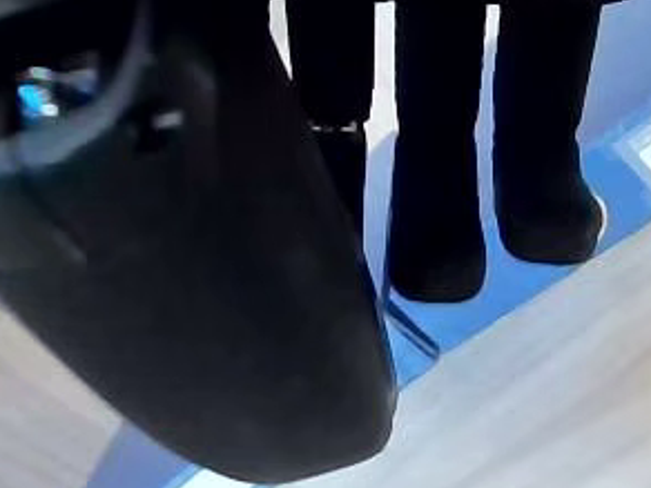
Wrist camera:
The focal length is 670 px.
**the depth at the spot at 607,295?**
223 millimeters

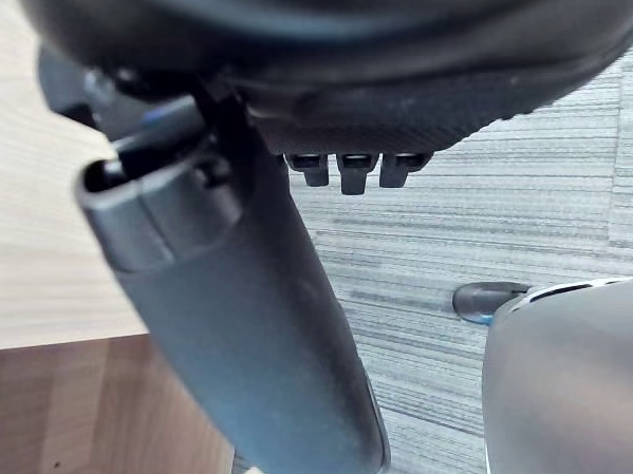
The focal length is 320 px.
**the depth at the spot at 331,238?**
666 millimeters

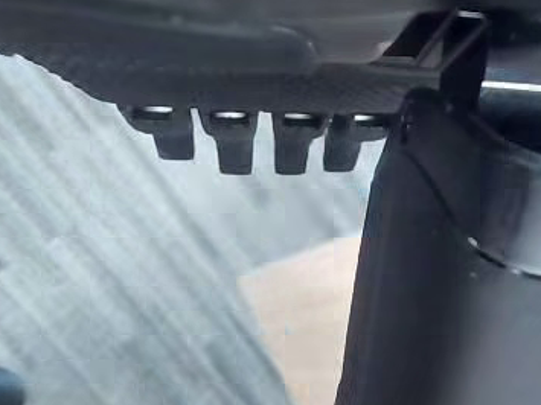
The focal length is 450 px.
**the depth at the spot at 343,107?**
108 millimeters

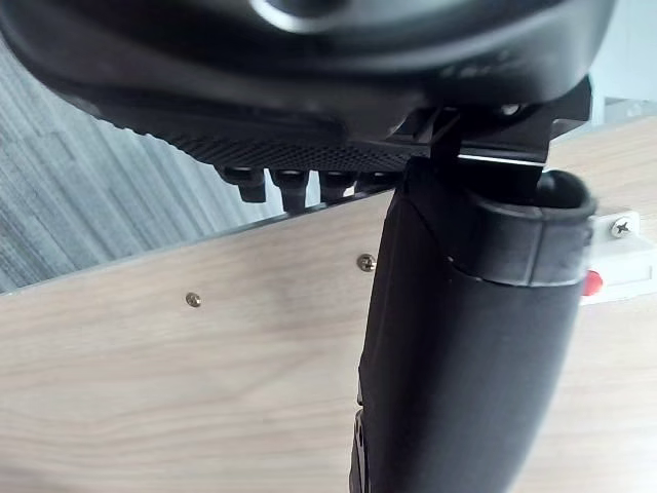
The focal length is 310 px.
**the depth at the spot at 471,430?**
46 millimeters

